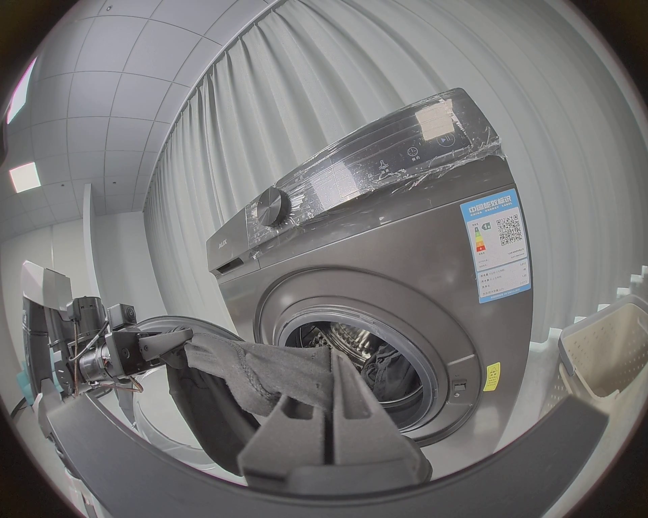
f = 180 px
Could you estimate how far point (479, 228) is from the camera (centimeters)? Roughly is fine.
The depth is 14 centimeters.

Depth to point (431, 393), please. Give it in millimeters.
Close to 201 millimeters.

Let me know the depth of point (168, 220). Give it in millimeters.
1824 millimeters or so.

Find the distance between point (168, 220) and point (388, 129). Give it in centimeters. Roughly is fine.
I get 275 centimeters.

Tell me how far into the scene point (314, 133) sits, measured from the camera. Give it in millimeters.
Approximately 771 millimeters.

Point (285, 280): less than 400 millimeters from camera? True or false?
True.

